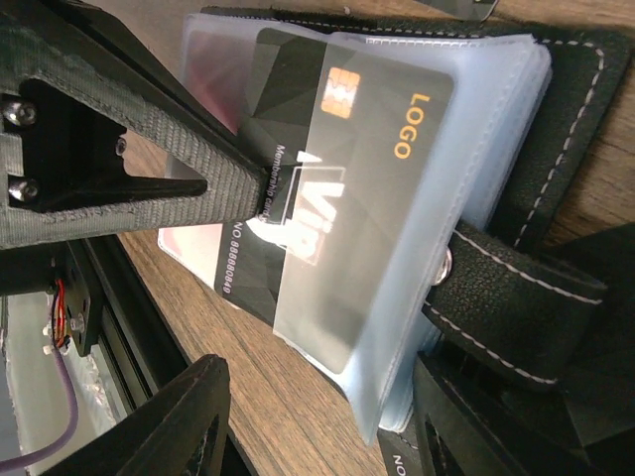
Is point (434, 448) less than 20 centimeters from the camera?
Yes

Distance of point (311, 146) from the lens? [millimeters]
103 millimeters

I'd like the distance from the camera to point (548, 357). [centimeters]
6.9 centimeters

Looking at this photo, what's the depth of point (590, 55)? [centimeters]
7.0 centimeters

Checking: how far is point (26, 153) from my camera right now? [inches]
4.0 inches

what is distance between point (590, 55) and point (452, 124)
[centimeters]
2.6 centimeters

